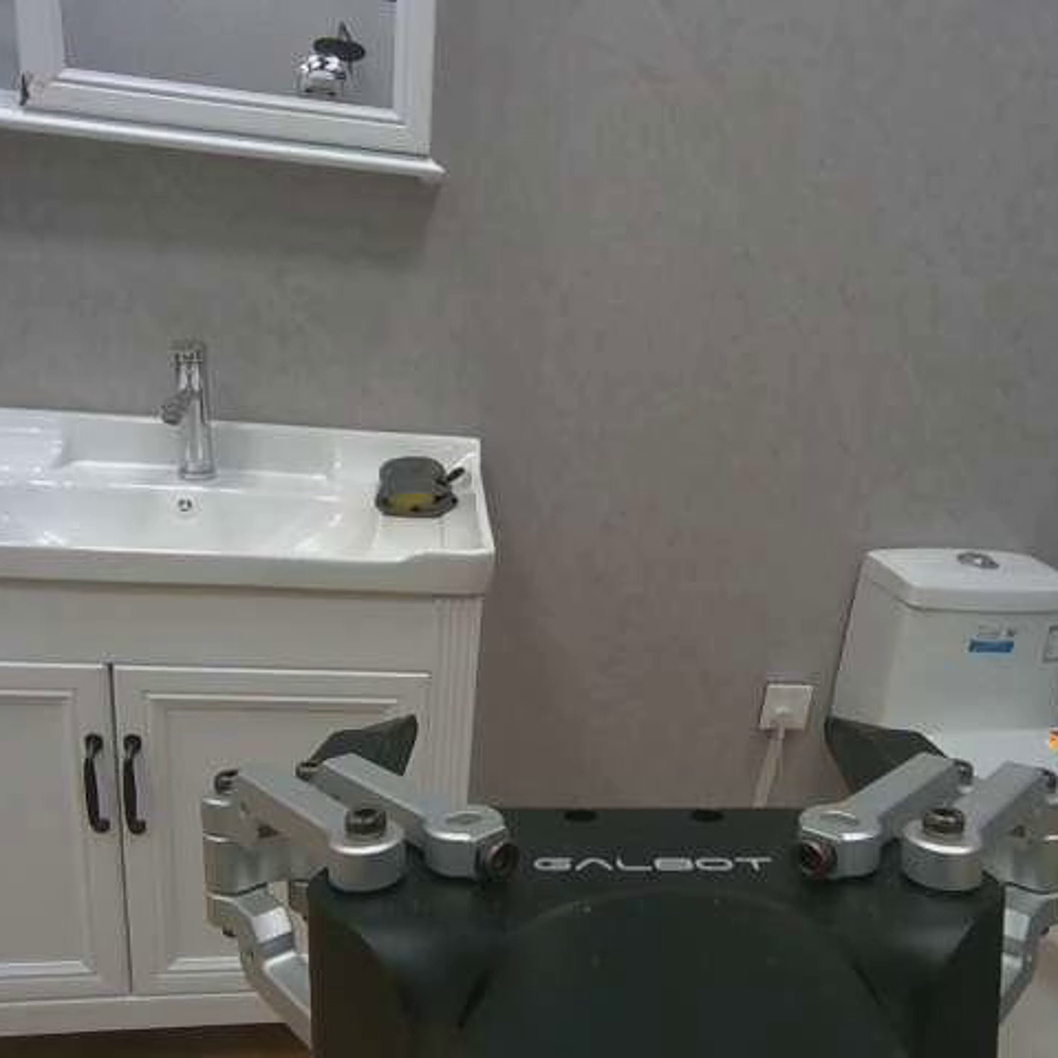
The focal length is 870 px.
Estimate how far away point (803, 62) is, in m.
1.25
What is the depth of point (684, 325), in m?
1.35
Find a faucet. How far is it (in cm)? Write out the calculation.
Location: (186, 408)
Edges: (181, 340), (189, 478)
Span in the image = √((189 − 181)² + (478 − 340)²) = 138 px
Real span ≈ 19.5 cm
Depth = focal length × real span / span in the image = 870 × 19.5 / 138 = 122.9 cm
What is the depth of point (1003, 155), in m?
1.34
